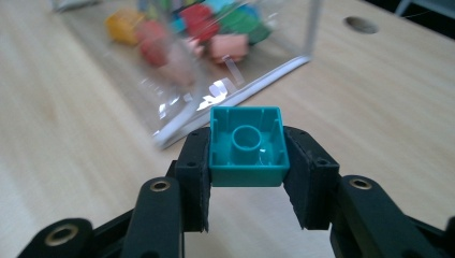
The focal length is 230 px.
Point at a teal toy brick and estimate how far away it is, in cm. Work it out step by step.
Location: (248, 159)
Edges: (249, 108), (249, 186)
Size in pixels = 186 - 108 = 78 px
Physical size ≈ 3.1 cm
Distance from the camera = focal length × physical size / size in pixels = 230 × 3.1 / 78 = 9.1 cm
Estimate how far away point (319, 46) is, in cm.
29.6
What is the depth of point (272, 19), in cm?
32.5
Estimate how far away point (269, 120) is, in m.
0.10
